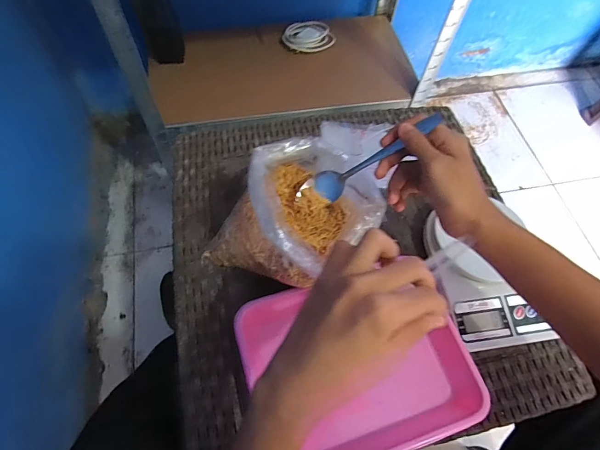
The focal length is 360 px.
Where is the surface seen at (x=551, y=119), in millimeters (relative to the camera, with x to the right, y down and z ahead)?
(848, -357, 1220)

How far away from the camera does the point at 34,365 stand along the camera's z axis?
607mm

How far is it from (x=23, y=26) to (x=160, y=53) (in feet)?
0.92

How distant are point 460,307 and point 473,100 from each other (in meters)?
1.01

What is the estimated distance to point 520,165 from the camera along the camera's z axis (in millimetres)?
1063

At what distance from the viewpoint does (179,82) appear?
0.82 metres

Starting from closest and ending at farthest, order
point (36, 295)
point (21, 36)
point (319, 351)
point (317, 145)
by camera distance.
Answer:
point (319, 351), point (317, 145), point (36, 295), point (21, 36)

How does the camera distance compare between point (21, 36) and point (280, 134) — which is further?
point (21, 36)

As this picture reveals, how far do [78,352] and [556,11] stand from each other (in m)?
1.54

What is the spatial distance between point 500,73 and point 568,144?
328 mm

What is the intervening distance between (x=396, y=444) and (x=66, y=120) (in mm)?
951

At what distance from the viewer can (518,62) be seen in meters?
1.23

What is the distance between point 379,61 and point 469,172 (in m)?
0.62

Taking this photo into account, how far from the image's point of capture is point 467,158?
32.1 cm

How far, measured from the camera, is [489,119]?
3.787 ft

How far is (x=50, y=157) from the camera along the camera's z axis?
77.5 cm

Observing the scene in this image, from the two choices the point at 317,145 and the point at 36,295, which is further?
the point at 36,295

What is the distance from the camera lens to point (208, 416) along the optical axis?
1.202ft

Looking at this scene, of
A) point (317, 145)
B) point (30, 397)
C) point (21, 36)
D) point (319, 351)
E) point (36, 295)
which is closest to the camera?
point (319, 351)

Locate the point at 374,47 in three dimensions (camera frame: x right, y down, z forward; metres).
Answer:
(0.173, -0.412, 0.841)

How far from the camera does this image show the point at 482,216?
12.03 inches

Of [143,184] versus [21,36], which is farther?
[143,184]

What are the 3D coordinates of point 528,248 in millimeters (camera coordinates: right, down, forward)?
(187, 19, 297)
